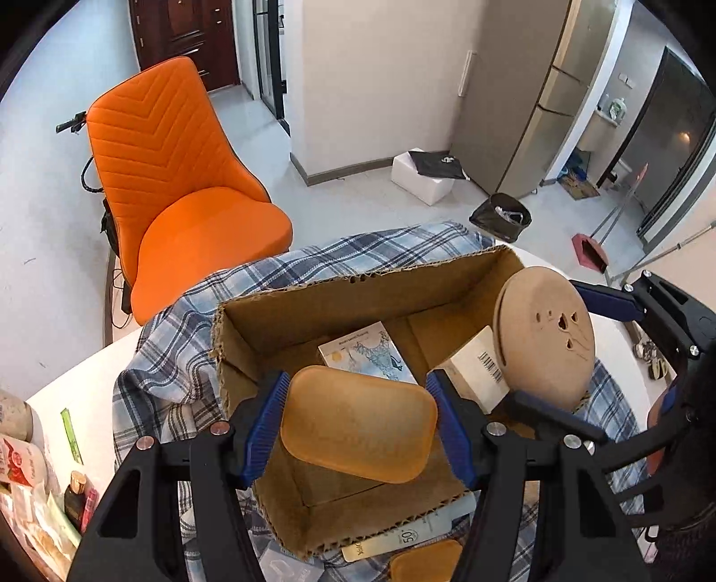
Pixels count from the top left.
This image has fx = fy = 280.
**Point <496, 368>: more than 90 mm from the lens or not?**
Yep.

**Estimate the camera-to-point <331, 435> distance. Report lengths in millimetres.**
97

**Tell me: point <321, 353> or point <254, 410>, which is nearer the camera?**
point <254, 410>

